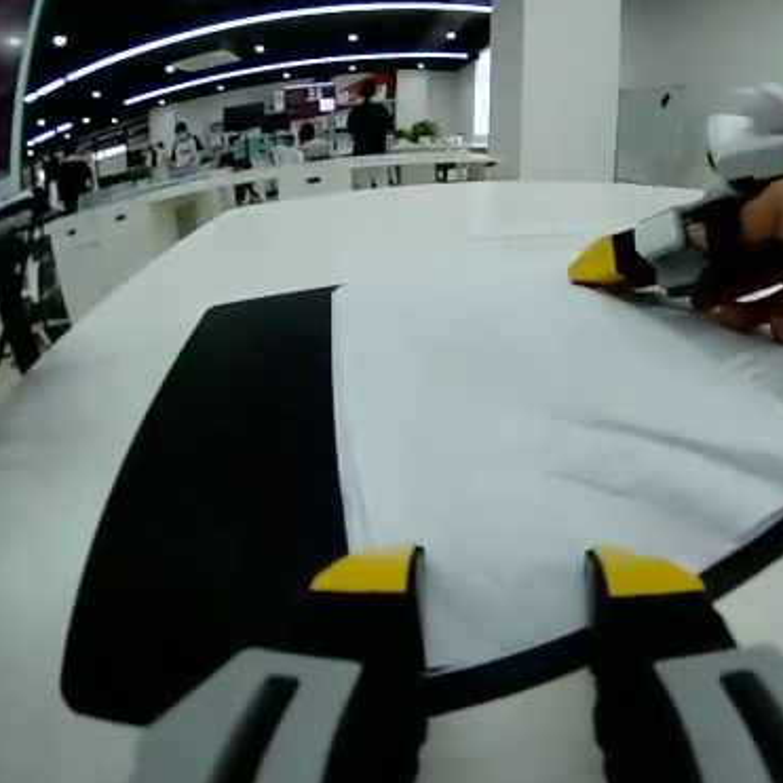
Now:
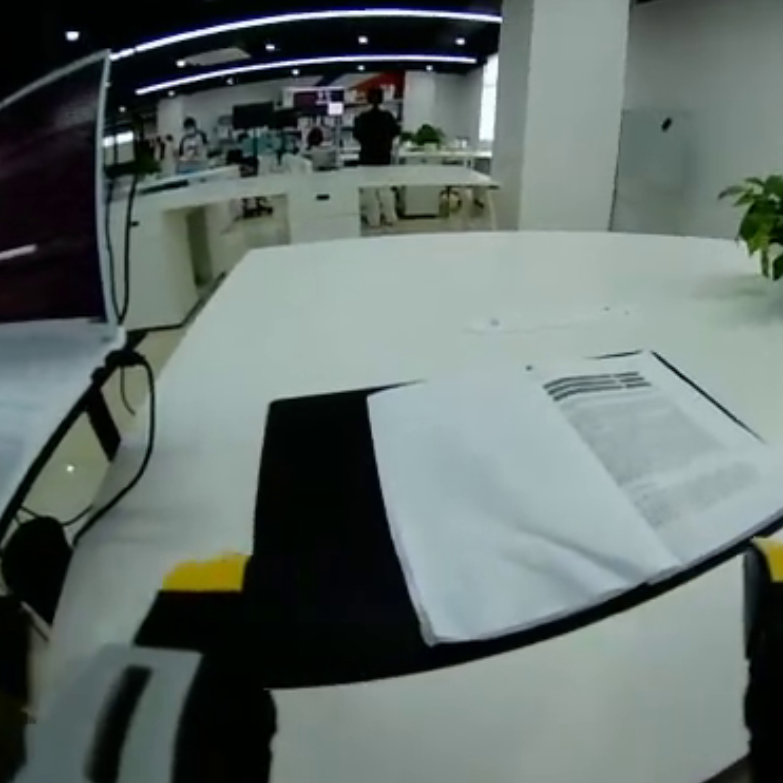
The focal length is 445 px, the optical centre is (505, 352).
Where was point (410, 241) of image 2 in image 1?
[402, 192]
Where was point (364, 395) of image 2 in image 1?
[329, 291]
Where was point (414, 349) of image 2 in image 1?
[402, 253]
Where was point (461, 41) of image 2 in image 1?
[451, 35]
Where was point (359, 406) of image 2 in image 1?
[321, 301]
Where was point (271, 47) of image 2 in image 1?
[260, 49]
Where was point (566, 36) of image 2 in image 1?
[558, 14]
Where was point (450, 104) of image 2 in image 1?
[444, 102]
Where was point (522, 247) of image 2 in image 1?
[523, 192]
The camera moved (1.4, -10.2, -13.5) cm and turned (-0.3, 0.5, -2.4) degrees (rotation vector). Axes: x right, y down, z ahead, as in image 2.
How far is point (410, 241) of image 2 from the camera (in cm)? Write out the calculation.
In image 1: (402, 192)
Lens distortion: too large to triangulate
Estimated depth ≈ 105.2 cm
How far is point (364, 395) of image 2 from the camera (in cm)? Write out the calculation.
In image 1: (329, 291)
Lens distortion: too large to triangulate
Estimated depth ≈ 46.6 cm
